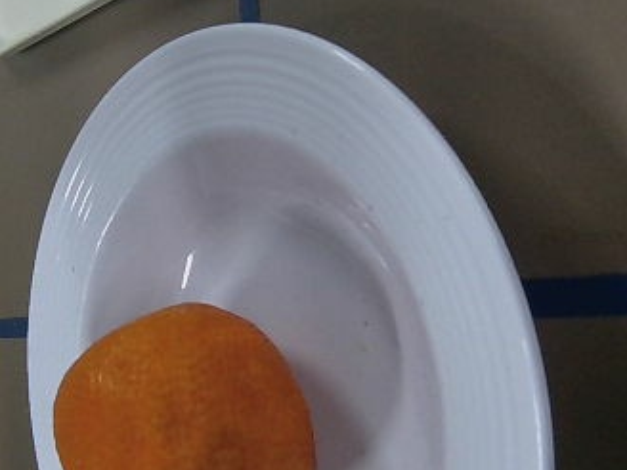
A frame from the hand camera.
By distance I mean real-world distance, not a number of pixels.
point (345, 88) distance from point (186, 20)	0.12 metres
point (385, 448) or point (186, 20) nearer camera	point (385, 448)
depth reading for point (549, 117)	0.22 metres
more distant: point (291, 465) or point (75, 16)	point (75, 16)
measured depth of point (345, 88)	0.22 metres
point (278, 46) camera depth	0.24 metres
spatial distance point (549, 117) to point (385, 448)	0.10 metres
